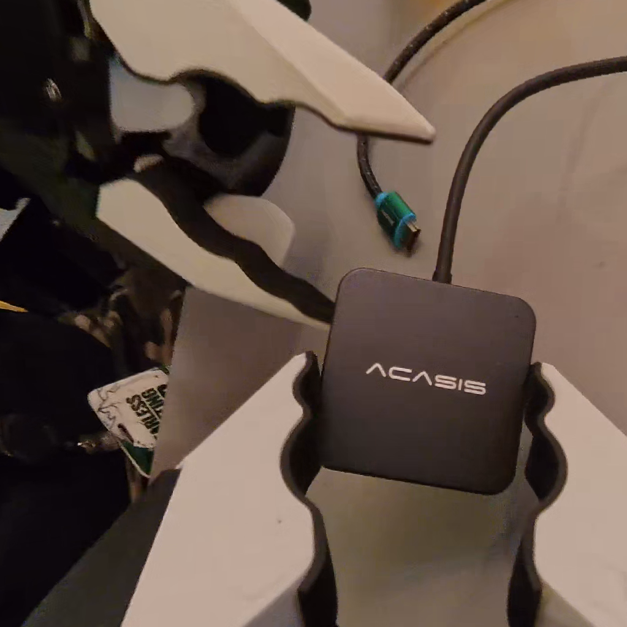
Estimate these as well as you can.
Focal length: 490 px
Between the black square switch seen at [426, 383] and the point at [371, 151], how far is it? About 23.8 centimetres.
Between the point at [471, 374] and the point at [8, 277], how far is it? About 57.4 centimetres.
Between the point at [512, 364] and the point at [62, 176], how far is it? About 17.4 centimetres.
Between the point at [562, 394] and the point at [355, 280], how far is it? About 7.0 centimetres.
Depth estimate for the black square switch seen at [426, 383], please. About 13.9 centimetres.
